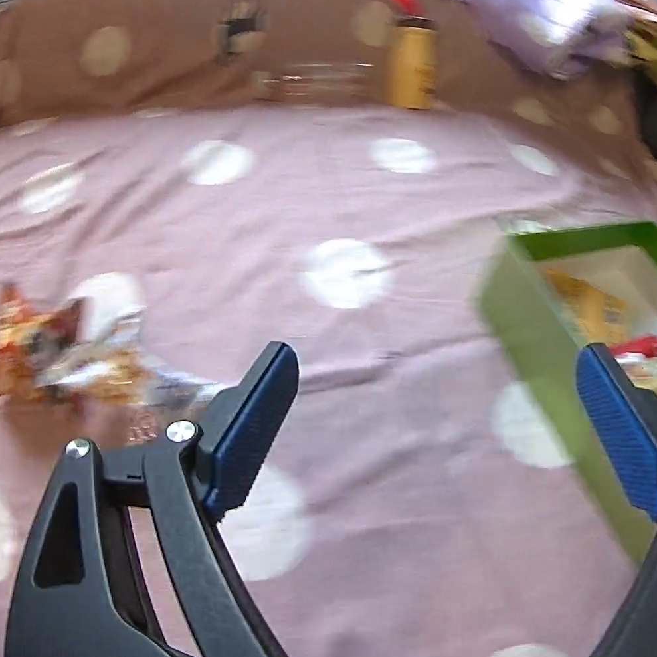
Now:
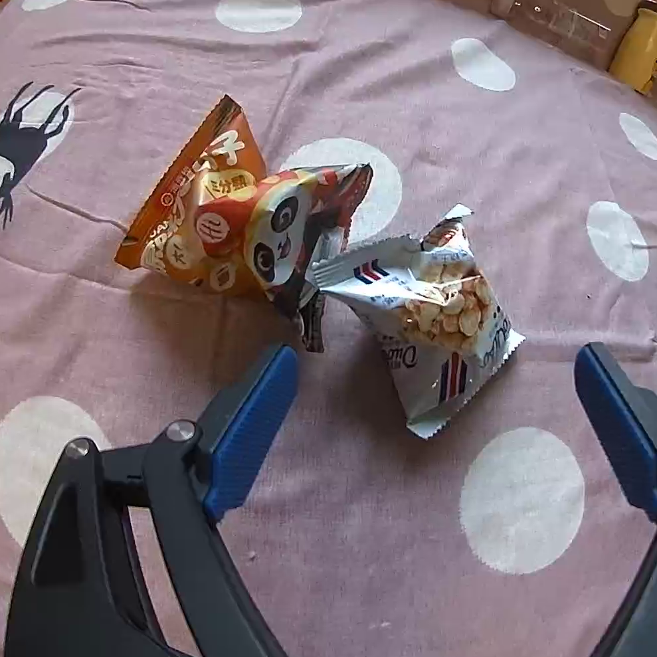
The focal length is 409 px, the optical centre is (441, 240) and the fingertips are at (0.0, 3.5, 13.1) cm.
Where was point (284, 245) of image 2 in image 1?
[38, 362]
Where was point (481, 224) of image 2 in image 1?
[194, 307]
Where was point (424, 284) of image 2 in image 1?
[104, 367]
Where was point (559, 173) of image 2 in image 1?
[276, 236]
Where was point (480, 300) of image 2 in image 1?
[133, 369]
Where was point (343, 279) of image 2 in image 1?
[67, 375]
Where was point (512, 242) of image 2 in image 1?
[221, 313]
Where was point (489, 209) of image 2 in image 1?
[205, 292]
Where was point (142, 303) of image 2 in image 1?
[6, 417]
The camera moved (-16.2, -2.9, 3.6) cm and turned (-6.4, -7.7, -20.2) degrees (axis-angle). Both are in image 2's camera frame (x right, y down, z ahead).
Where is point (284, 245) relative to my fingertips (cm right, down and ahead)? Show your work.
Same point in image 1: (38, 362)
Lens distortion: too large to triangulate
Estimated depth ~ 13.5 cm
Right of the camera ~ -5.5 cm
Down from the camera ~ 0.2 cm
From the fingertips = (right, down, depth) - fingertips = (-5.5, 0.2, 13.5) - (0.0, 3.5, 13.1) = (-5.5, -3.3, 0.4) cm
Between the fingers? no
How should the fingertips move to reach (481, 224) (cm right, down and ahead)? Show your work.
Same point in image 1: (194, 307)
Lens distortion: too large to triangulate
Estimated depth ~ 22.8 cm
Right of the camera = (x - centre x) * depth / focal length = (481 - 441) * 22.8 / 409 = 2.2 cm
Down from the camera = (y - centre y) * depth / focal length = (224 - 240) * 22.8 / 409 = -0.9 cm
From the fingertips = (right, down, depth) - fingertips = (2.2, -0.9, 22.8) - (0.0, 3.5, 13.1) = (2.2, -4.4, 9.7) cm
Between the fingers? no
